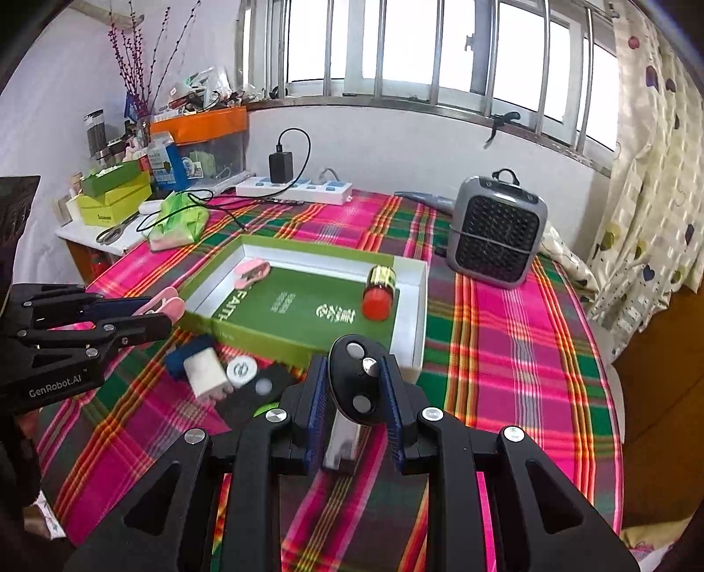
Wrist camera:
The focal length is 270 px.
[INFO] distance from camera to the blue-and-white plug near column 198, row 365: 7.7 in.
[INFO] camera-to-silver bar near column 341, row 445 distance: 6.5 in.
[INFO] the white round tin near column 242, row 372 depth value: 7.7 in.
[INFO] lens-to-point at column 508, row 439 distance: 2.4 in.
[INFO] lens-to-point at column 492, row 153 distance: 20.9 in.
